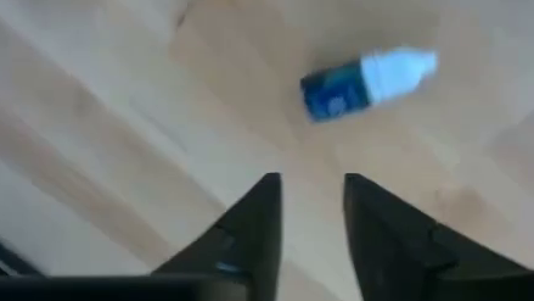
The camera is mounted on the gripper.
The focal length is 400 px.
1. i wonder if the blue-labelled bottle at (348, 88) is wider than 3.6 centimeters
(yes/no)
no
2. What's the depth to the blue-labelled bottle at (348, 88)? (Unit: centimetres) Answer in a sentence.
The depth is 14.3 centimeters.
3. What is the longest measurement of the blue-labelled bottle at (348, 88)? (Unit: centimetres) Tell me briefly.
Roughly 5.2 centimeters.
